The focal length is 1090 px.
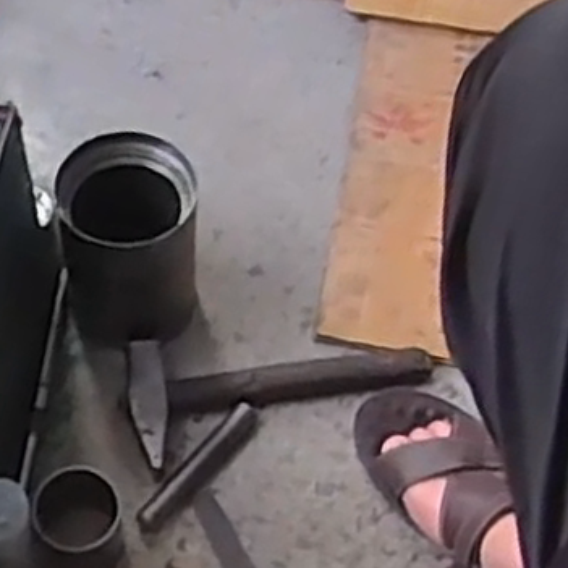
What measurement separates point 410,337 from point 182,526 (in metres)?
0.280

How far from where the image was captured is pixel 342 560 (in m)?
0.922

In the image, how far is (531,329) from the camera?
1.823ft

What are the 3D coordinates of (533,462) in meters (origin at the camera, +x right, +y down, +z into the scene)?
(0.124, 0.090, 0.560)

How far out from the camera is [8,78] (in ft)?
3.838

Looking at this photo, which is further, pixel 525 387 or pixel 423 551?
pixel 423 551

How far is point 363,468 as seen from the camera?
966 millimetres

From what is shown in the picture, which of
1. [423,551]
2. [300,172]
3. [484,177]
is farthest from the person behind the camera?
[300,172]

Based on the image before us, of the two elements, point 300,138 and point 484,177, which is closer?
point 484,177

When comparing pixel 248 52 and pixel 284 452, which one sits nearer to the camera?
pixel 284 452

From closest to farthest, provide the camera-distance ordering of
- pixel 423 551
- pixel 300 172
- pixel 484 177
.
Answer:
pixel 484 177
pixel 423 551
pixel 300 172

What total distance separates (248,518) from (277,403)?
0.357ft

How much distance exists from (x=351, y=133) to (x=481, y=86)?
22.59 inches

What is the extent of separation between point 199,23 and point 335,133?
221 millimetres

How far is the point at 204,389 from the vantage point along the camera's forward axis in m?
0.976

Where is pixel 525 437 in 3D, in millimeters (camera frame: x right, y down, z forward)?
(121, 78, 563)

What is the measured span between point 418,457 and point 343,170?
329 mm

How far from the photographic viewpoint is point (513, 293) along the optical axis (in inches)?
21.92

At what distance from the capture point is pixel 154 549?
35.64 inches

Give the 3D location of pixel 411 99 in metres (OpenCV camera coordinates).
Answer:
(0.134, -0.196, 1.198)

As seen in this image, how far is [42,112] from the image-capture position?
1.166 metres

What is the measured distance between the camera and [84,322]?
3.367 feet

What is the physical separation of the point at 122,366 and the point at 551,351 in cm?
51.9
